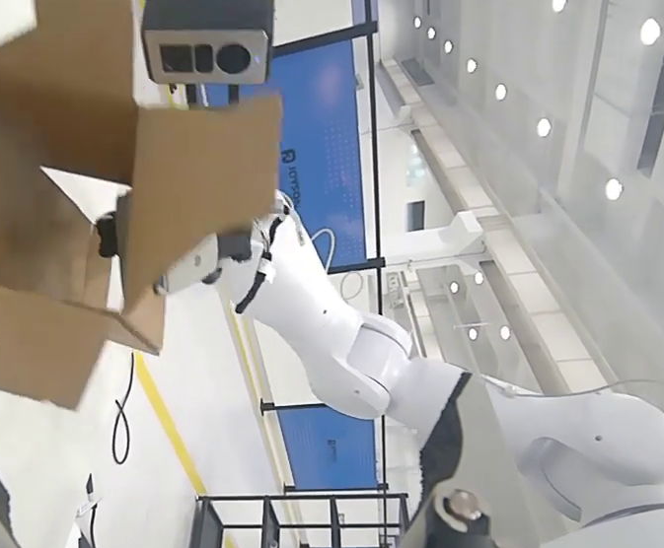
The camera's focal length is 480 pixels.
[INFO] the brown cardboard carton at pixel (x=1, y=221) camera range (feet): 0.6
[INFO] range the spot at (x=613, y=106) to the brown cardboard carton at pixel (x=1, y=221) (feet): 18.6
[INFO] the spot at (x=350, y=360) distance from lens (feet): 1.7
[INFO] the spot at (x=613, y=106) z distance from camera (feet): 16.5
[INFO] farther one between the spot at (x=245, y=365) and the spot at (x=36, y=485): spot at (x=245, y=365)
